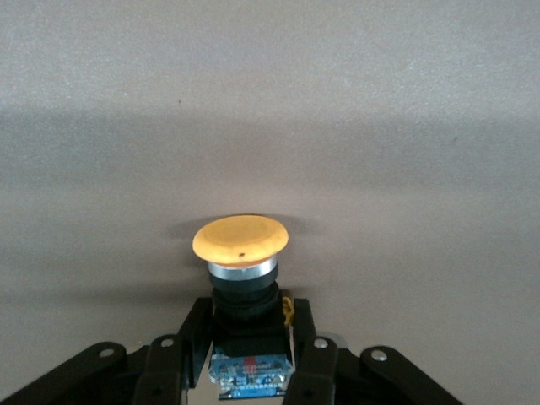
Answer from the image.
Prompt: Depth to the button, please. Give it in cm. Leave out the unit. Answer 'not visible' if you can't see it.
Response: 12.3

Prompt: what's the real distance point (x=488, y=26) to point (x=50, y=267)
Give it in cm. Leave out the unit.
Response: 22.1

